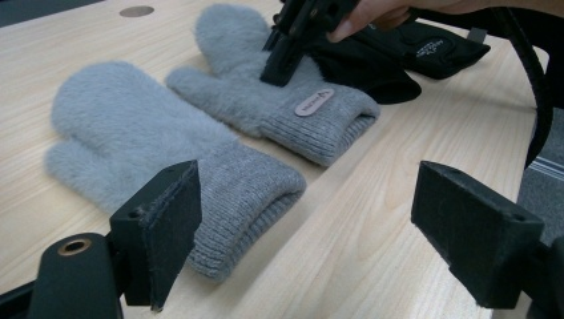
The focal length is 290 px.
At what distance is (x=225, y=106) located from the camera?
0.755 feet

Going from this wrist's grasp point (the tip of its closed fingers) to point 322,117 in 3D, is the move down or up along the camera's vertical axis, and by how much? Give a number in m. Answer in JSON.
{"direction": "up", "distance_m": 0.037}

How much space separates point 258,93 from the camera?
0.753 ft

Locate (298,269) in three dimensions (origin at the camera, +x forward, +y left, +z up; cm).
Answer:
(16.3, -0.9, -6.2)

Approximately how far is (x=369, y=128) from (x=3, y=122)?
0.313 m

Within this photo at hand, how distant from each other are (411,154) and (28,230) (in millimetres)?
268

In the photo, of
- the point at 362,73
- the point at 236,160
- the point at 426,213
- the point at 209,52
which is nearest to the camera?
the point at 426,213

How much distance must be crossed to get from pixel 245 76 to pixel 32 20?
1.248 feet

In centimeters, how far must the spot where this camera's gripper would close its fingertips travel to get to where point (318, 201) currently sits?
8.6

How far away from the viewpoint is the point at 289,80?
0.236 metres

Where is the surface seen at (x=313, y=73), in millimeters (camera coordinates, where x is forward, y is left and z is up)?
(251, -27, 75)

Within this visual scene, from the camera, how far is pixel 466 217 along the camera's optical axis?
0.075 m

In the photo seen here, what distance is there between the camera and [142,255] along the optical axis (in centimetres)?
6.5

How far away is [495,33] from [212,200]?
47.2 centimetres

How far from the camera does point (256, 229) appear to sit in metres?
0.167

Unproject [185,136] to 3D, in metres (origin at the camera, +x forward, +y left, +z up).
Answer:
(0.202, 0.068, 0.016)

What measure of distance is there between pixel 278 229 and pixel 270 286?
3.5cm

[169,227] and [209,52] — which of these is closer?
[169,227]

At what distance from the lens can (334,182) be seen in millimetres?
207

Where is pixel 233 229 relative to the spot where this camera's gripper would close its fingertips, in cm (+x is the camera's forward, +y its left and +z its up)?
(3.2, 3.4, -2.8)

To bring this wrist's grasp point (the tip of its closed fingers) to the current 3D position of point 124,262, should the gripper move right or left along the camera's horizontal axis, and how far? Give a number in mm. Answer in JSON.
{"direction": "left", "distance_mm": 45}

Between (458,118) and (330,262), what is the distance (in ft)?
0.617

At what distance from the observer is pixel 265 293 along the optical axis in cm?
15.4

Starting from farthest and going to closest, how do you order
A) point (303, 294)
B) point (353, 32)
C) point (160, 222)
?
point (353, 32) > point (303, 294) > point (160, 222)

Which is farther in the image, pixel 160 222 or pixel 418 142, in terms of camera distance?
pixel 418 142

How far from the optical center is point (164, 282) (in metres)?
0.072

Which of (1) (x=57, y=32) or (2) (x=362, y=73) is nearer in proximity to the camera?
(2) (x=362, y=73)
